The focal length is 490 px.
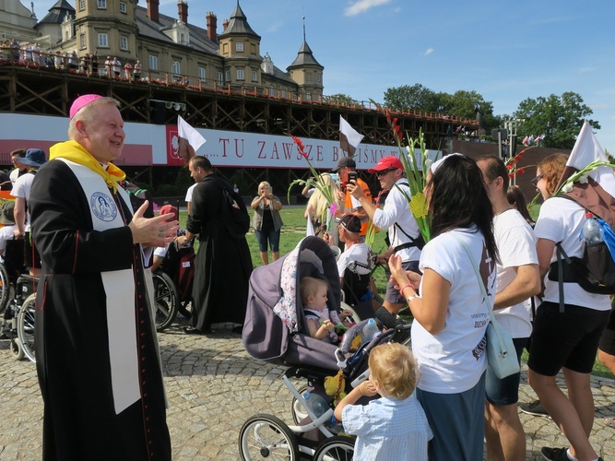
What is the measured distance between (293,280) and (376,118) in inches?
1603

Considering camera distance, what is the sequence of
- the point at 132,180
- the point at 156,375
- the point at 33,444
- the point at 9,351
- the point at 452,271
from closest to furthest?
the point at 452,271
the point at 156,375
the point at 33,444
the point at 9,351
the point at 132,180

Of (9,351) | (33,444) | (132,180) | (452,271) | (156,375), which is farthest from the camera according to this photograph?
(132,180)

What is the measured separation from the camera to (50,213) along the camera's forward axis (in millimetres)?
2245

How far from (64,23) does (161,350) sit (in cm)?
6238

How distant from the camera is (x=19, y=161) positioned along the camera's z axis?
571 centimetres

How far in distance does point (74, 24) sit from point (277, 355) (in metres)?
54.3

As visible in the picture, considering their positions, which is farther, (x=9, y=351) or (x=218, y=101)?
(x=218, y=101)

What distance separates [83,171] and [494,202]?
7.13 ft

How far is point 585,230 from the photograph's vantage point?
8.79 ft

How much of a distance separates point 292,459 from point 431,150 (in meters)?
46.8

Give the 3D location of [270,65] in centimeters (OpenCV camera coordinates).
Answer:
(-555, -2489, 7416)

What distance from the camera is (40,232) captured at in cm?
224

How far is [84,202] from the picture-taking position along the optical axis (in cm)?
234

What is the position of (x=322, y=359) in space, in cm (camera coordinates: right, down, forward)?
(9, 76, 289)

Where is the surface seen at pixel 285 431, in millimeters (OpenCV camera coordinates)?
(-130, 1189, 2893)

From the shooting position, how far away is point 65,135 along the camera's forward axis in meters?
24.7

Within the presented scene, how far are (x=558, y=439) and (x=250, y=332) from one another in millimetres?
2324

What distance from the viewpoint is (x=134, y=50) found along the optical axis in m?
48.6

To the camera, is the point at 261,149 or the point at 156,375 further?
the point at 261,149

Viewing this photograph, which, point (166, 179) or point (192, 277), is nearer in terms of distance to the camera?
point (192, 277)

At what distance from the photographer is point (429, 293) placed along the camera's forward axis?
204cm

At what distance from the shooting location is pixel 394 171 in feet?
15.6
